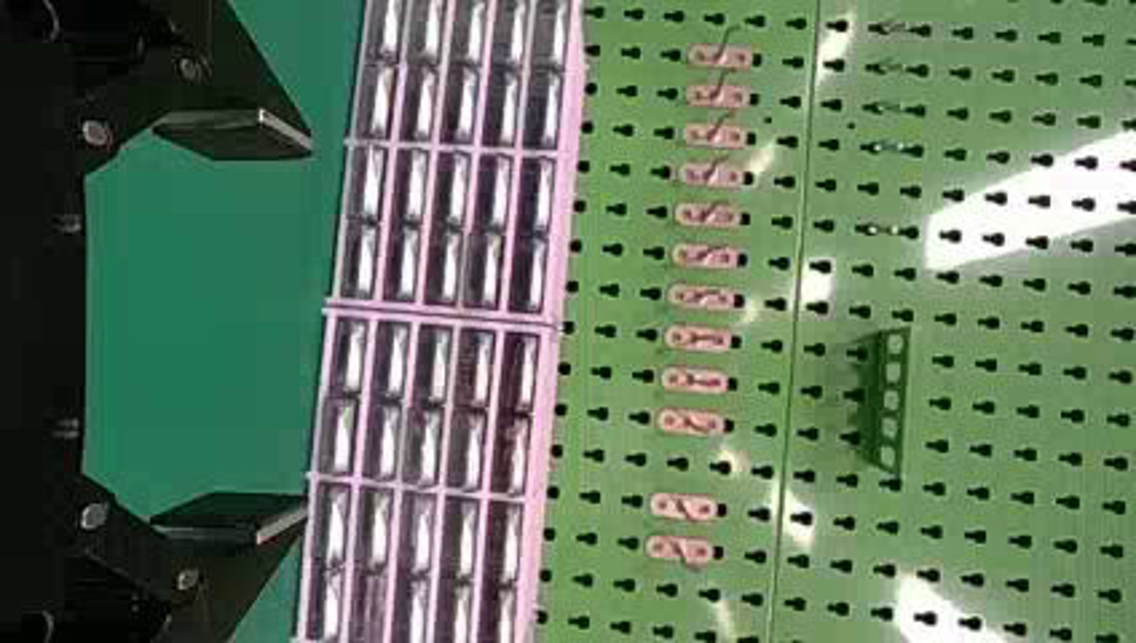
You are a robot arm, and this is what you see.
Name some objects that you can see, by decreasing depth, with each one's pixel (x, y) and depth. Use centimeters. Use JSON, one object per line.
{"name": "green metal bracket", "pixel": [888, 352], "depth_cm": 65.0}
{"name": "green pegboard", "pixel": [893, 403], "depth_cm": 63.8}
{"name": "pink storage rack", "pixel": [432, 427], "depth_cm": 54.7}

